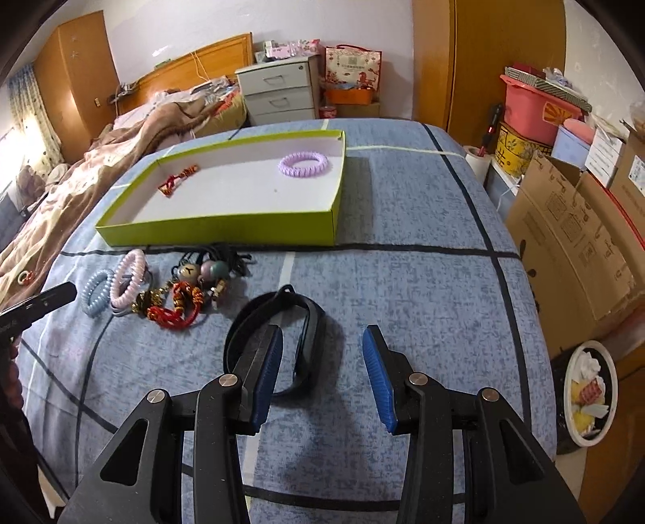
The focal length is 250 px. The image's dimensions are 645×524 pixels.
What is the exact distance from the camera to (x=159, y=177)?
0.30m

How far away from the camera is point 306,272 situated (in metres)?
0.17

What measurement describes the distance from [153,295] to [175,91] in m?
2.02

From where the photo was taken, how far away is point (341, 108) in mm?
1297

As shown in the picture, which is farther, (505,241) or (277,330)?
(505,241)

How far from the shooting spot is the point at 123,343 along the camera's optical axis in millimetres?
142

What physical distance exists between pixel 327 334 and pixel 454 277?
9.4 centimetres

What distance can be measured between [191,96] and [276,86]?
583 mm

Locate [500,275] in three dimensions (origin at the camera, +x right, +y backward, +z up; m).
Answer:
(0.132, -0.147, -0.003)

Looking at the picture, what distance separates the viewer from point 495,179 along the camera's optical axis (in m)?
0.77

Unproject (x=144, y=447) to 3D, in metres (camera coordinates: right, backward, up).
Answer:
(-0.048, -0.041, -0.048)

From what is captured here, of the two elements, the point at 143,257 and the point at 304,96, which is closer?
the point at 143,257

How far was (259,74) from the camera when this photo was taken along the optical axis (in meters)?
0.96

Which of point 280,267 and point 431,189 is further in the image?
point 431,189

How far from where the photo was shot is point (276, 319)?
14.9 cm

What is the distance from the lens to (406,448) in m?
0.09

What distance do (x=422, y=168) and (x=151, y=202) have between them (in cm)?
33.2

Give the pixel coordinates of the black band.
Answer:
(300, 341)
